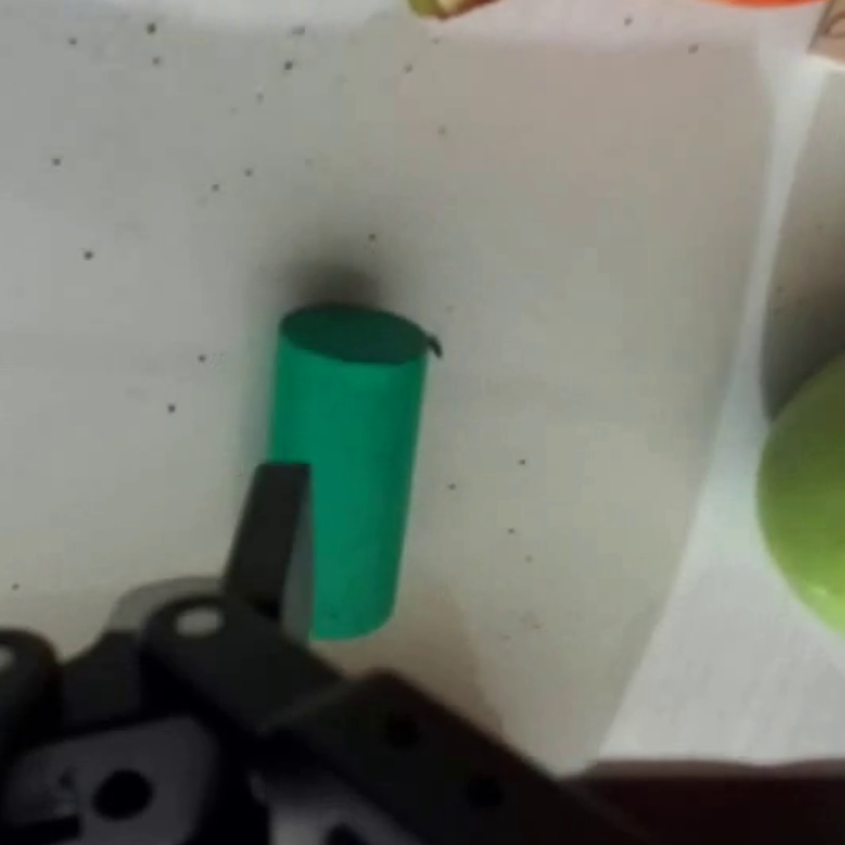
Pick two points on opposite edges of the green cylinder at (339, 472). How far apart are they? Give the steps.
Real size ≈ 3.0 cm
Endpoints: (261, 458), (412, 486)
Size in pixels = √((412 - 261)² + (486 - 458)²) = 154 px
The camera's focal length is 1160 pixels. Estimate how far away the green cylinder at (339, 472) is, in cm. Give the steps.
Distance from the camera = focal length × real size / size in pixels = 1160 × 3.0 / 154 = 22.6 cm
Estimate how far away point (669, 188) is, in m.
0.244
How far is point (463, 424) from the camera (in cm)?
25.3
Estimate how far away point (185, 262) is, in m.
0.216
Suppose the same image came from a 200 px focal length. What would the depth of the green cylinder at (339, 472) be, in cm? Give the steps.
Distance from the camera = focal length × real size / size in pixels = 200 × 3.0 / 154 = 3.9 cm
